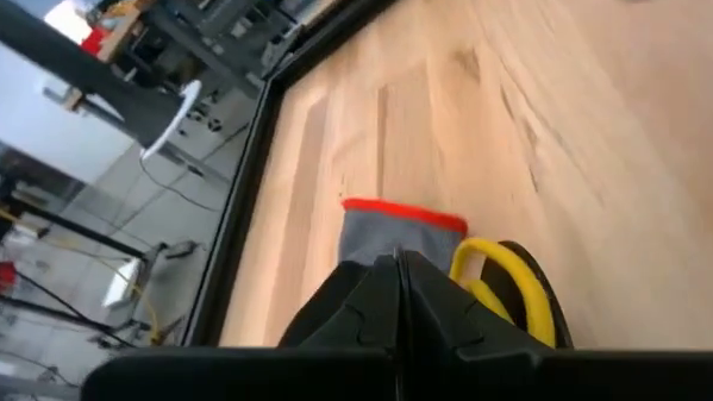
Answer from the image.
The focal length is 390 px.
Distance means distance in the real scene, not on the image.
1. Please determine how far apart pixel (64, 123) and pixel (217, 207) are.
372.5 centimetres
2. please estimate depth for pixel (217, 207)
247.3 centimetres
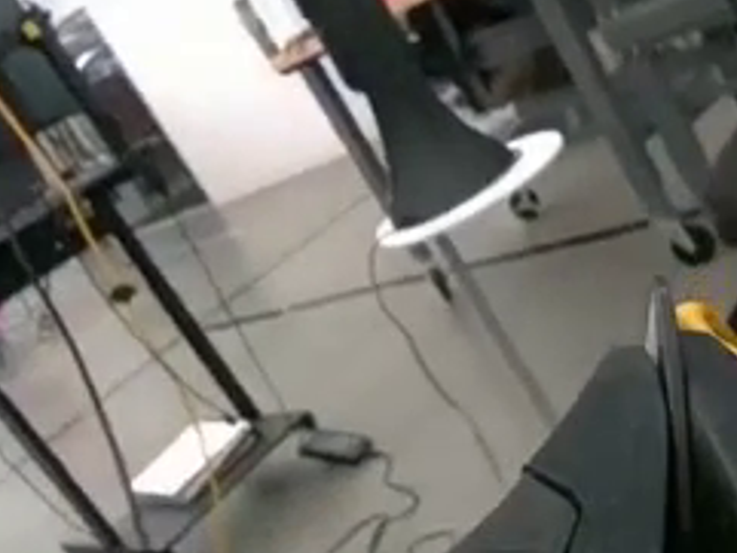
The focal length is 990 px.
3. Please determine how far apart pixel (19, 435) and pixel (59, 527) are.
60.6 centimetres
4. please estimate depth for pixel (59, 527)
319.7 centimetres
